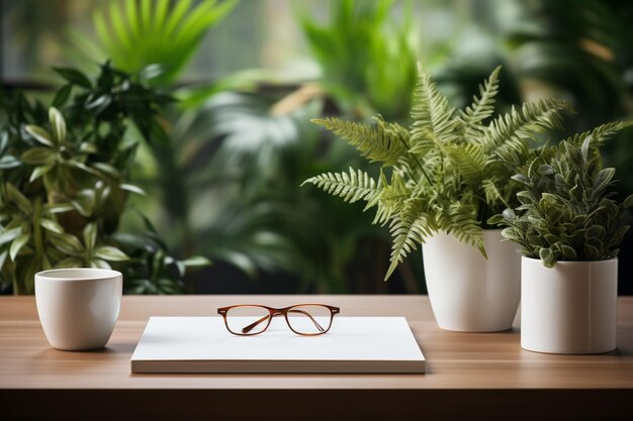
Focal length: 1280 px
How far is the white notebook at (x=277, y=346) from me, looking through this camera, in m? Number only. 1.37
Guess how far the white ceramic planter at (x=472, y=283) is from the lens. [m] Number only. 1.48
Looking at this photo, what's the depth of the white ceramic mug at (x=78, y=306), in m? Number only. 1.37
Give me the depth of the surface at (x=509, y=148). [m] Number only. 1.48
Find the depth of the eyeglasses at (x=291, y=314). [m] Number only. 1.56
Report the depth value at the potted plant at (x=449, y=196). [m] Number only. 1.48
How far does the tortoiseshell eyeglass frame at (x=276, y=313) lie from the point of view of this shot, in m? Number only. 1.45
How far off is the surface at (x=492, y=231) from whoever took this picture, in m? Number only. 1.47
